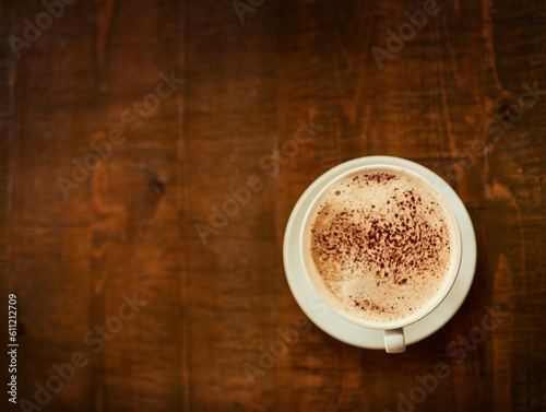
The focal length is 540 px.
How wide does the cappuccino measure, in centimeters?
10.8 centimeters

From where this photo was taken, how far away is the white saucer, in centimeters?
40.4 centimeters

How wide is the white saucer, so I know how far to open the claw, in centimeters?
14.2 centimeters

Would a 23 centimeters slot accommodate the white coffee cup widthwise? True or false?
true

